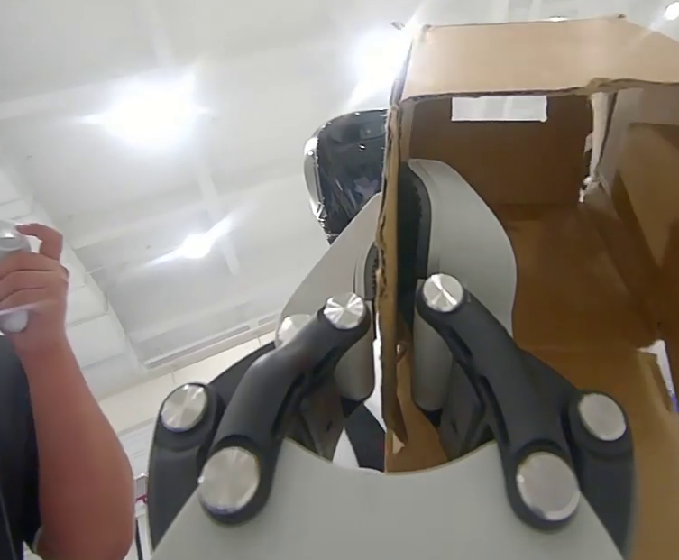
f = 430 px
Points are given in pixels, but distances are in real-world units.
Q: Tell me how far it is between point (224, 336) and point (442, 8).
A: 448.6 cm
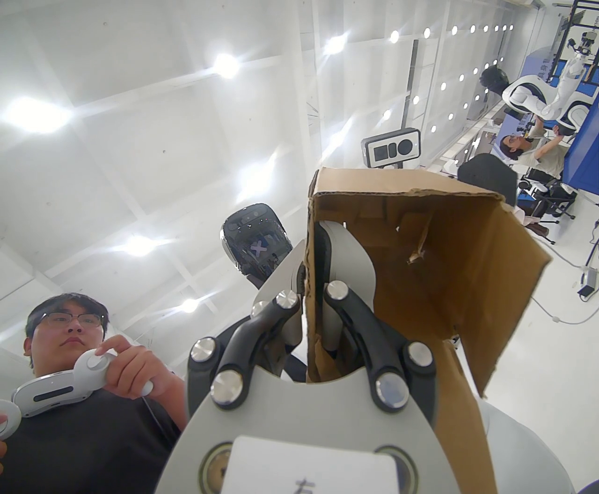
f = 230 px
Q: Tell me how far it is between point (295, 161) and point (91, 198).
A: 325.0 cm
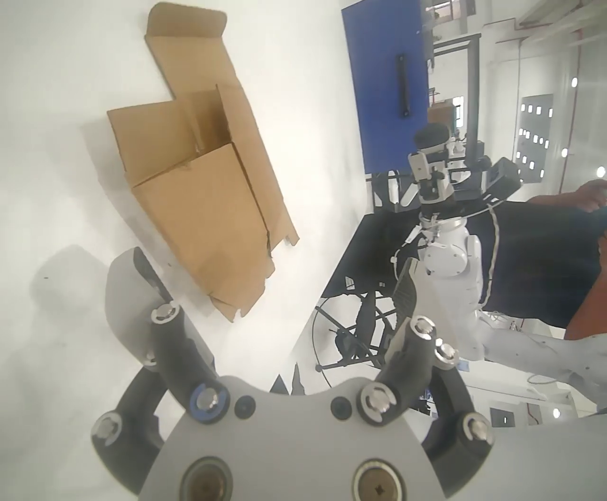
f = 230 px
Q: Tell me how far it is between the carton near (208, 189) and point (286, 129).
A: 17.7 cm
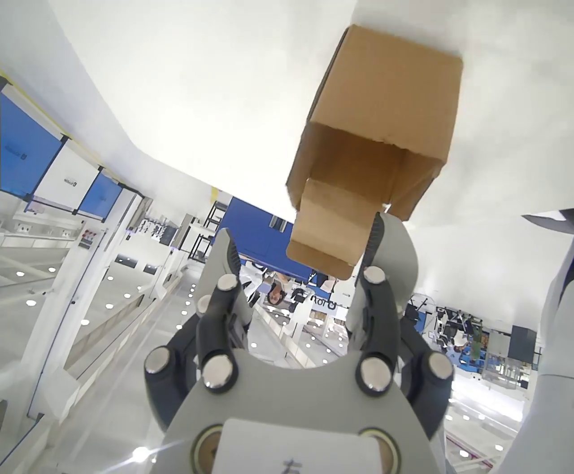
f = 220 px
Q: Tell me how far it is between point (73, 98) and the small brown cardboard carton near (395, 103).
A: 308.5 cm
